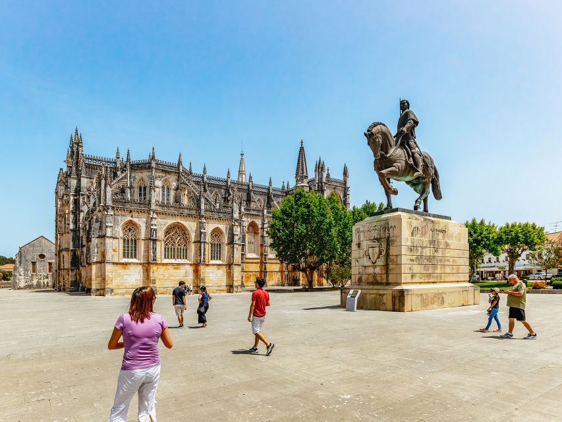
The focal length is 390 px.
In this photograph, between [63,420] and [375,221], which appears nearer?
[63,420]

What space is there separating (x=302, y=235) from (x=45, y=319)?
26.9 metres

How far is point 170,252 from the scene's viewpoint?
38.7m

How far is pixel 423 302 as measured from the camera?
15546mm

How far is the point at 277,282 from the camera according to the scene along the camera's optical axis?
188 feet

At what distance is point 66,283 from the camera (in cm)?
4785

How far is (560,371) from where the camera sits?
22.0 feet

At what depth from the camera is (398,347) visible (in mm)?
8699

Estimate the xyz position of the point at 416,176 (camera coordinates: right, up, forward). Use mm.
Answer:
(5937, 1521, 17191)

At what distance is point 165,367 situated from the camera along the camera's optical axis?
7158mm

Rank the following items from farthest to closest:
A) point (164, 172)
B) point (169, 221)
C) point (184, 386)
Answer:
point (164, 172), point (169, 221), point (184, 386)

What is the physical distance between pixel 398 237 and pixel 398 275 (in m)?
1.50

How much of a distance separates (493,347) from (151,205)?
33.7m

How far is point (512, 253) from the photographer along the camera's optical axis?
170ft

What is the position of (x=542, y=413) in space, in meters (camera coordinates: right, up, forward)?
(3.20, -2.48, 4.84)

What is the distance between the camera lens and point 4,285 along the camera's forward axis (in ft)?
238

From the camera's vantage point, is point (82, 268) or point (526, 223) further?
point (526, 223)

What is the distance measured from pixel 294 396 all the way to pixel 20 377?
196 inches

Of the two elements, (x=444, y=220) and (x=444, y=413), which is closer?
(x=444, y=413)

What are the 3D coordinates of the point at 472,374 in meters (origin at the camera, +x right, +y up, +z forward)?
(3.19, -2.73, 6.56)

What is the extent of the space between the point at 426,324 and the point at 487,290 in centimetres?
3268

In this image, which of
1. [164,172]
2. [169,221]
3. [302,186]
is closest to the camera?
[169,221]

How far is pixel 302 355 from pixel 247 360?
3.79 ft
